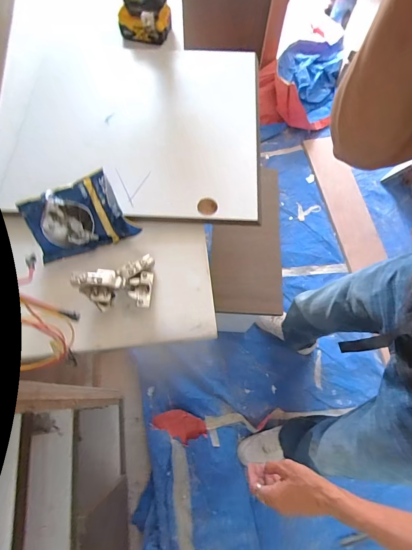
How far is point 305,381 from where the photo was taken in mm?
1189

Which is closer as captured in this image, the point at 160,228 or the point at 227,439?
the point at 160,228

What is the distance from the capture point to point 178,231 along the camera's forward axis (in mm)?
556

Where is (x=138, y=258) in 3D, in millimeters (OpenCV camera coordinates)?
(-117, -29, 544)

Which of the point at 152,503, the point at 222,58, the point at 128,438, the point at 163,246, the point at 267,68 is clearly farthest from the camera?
the point at 267,68

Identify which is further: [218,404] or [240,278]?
[218,404]

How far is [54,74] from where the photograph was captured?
780mm

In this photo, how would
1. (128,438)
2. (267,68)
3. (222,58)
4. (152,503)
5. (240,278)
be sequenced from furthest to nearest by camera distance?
(267,68) → (128,438) → (152,503) → (240,278) → (222,58)

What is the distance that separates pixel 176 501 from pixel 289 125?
5.610 ft

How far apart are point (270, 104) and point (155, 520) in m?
1.85

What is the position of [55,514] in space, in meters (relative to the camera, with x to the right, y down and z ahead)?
(-0.315, 0.501, 0.658)

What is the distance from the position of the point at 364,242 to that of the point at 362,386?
59.1 cm

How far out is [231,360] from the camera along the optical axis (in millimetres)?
1230

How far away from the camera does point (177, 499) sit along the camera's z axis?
1.06 m

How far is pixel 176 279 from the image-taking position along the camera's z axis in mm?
522

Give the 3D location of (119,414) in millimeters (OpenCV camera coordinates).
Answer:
(-320, 516, 1163)

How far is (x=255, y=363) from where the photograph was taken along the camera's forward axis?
1.22 m

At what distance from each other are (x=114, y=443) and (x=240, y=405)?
47.0 centimetres

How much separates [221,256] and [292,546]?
0.96 m

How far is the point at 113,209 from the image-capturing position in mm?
534

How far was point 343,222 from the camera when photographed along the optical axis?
1422 mm

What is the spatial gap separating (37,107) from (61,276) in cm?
51.8

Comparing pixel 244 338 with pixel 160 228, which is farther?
pixel 244 338
